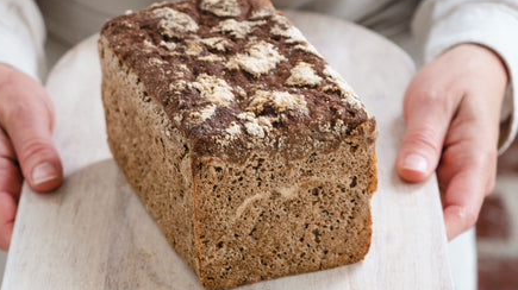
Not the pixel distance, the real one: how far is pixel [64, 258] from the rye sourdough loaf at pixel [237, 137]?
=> Looks like 12.8 cm.
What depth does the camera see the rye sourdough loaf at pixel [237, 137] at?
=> Roughly 64.0 cm from the viewpoint.
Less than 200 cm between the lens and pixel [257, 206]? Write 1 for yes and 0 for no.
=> 1
